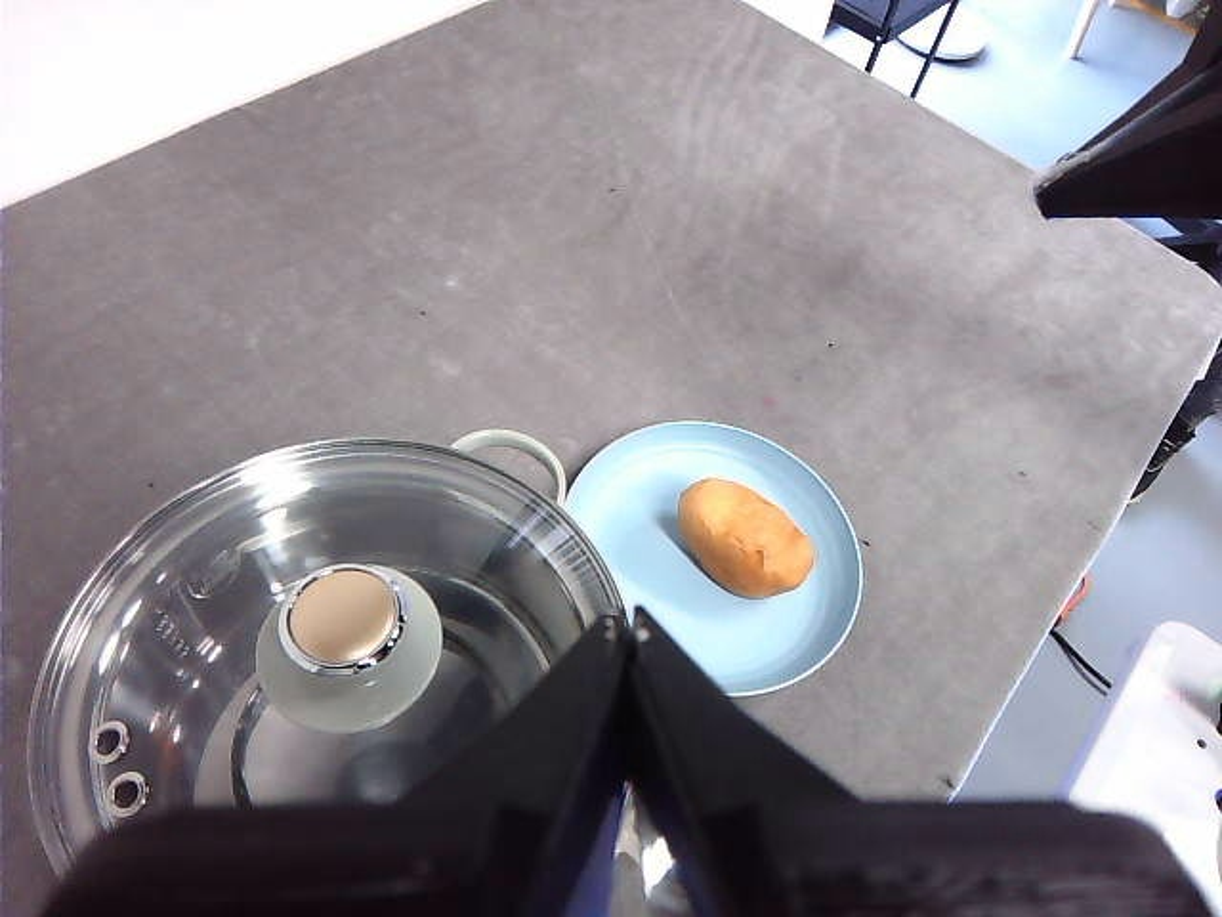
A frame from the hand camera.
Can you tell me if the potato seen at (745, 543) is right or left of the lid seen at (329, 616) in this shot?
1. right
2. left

1

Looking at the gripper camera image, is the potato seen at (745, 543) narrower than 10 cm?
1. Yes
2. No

1

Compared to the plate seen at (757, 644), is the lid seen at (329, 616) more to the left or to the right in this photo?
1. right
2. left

2

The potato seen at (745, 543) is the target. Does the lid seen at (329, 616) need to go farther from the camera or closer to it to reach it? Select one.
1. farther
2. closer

1

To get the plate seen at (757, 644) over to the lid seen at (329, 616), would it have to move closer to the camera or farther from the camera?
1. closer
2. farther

1

